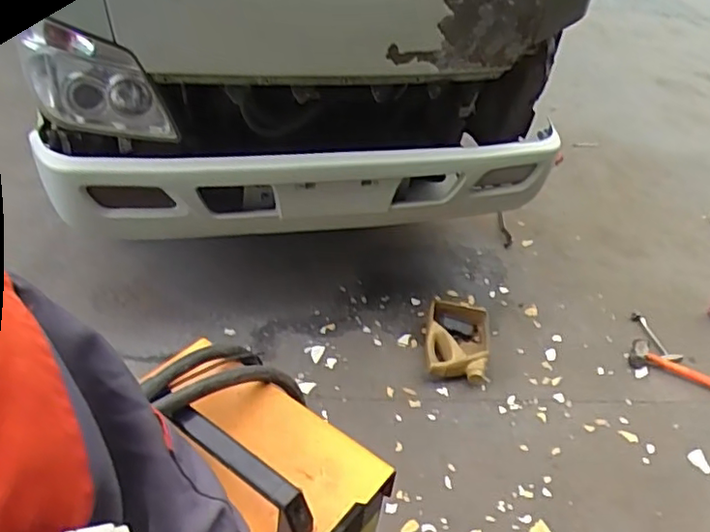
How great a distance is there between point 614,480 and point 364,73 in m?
1.30

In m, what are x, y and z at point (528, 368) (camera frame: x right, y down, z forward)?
(0.568, 0.334, 2.043)

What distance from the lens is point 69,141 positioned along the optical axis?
1.68m

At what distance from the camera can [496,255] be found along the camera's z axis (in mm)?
2559

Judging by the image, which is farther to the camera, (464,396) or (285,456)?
(464,396)

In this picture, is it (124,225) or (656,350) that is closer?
(124,225)

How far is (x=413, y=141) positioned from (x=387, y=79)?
0.735 feet

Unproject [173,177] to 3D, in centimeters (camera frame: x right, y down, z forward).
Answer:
(-49.1, -24.0, 169.0)

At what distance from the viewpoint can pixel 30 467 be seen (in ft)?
0.77

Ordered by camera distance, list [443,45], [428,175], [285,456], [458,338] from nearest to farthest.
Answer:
[285,456] < [443,45] < [428,175] < [458,338]

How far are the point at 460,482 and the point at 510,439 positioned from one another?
8.51 inches

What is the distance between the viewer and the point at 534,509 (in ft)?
5.40

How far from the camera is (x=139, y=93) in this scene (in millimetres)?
1595

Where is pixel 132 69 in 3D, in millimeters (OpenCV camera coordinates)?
(-548, -483, 1533)

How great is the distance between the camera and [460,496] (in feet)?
5.46

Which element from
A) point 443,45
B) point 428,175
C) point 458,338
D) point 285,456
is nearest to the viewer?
point 285,456

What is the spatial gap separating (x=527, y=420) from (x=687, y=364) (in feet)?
2.29

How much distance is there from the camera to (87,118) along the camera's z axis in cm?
161.3

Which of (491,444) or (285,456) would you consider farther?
(491,444)

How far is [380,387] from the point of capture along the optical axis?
193.6 centimetres

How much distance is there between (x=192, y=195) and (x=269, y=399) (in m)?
1.01

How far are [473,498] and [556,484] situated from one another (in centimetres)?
24.9

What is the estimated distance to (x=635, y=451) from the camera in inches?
72.07
